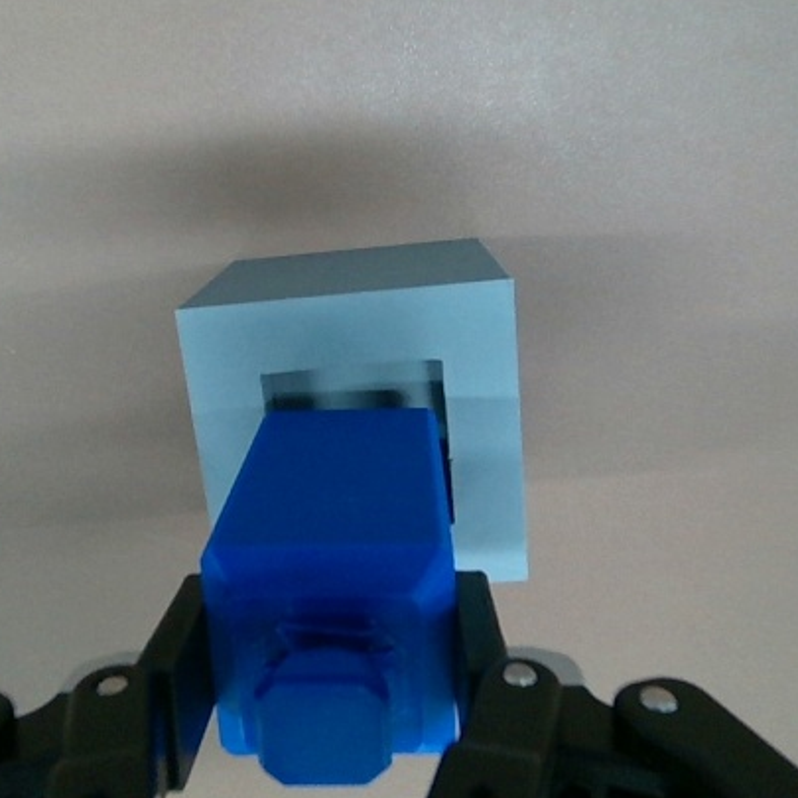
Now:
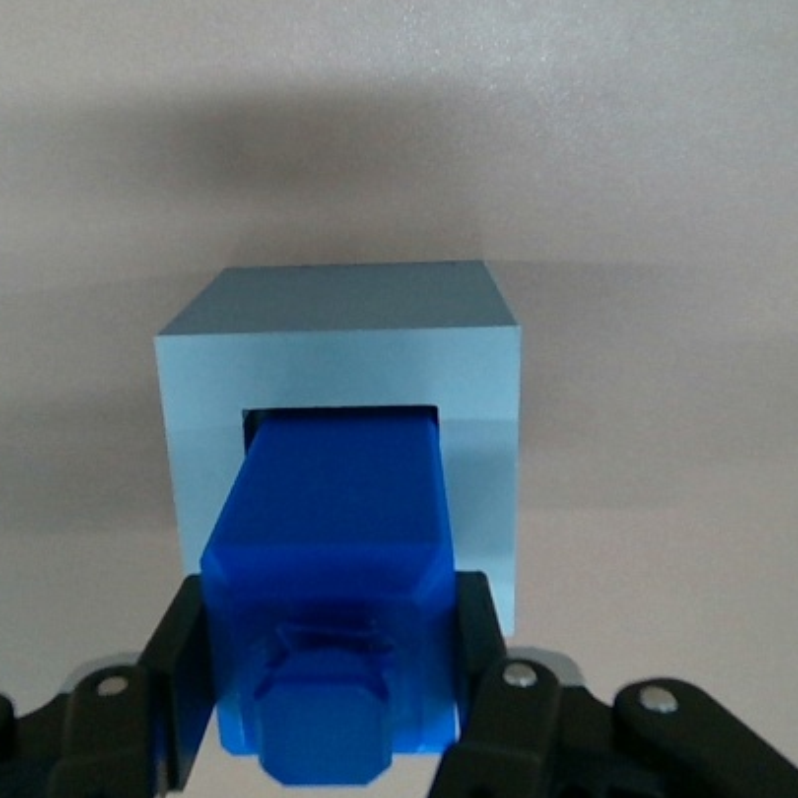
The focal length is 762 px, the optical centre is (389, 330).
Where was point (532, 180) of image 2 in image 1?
[529, 188]
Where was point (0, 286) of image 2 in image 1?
[34, 306]
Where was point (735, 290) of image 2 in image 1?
[724, 284]
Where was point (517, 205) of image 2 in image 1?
[516, 212]
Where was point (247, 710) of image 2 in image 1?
on the gripper
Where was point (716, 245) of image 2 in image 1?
[703, 242]
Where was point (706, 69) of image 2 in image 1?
[685, 80]
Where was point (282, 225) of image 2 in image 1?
[297, 239]
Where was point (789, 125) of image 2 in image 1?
[764, 128]
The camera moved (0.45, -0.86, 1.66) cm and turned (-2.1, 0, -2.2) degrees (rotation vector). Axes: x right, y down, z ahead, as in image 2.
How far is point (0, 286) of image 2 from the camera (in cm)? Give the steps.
Same point in image 1: (34, 306)
Lens distortion: small
With the camera's turn undone = (34, 306) rotated by (2.1, 0, 2.2) degrees = (35, 264)
Parallax in x = 35 - 0 = 35 px
Pixels from centre = 35 - 389 = -354 px
Depth = (focal length · move right - pixels from centre · move ahead) / parallax = (762 · 0.45 - (-354) · 1.66) / 35 = (342.9 - (-587.64)) / 35 = 930.54 / 35 = 26.6 cm
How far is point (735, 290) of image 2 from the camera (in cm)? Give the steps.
Same point in image 1: (724, 284)
Lens distortion: small
With the camera's turn undone = (724, 284) rotated by (2.1, 0, 2.2) degrees = (727, 269)
Parallax in y = 269 - 290 = -21 px
Pixels from centre = 269 - 330 = -61 px
Depth = (focal length · move down - pixels from centre · move ahead) / parallax = (762 · (-0.86) - (-61) · 1.66) / (-21) = (-655.32 - (-101.26)) / (-21) = -554.06 / (-21) = 26.4 cm
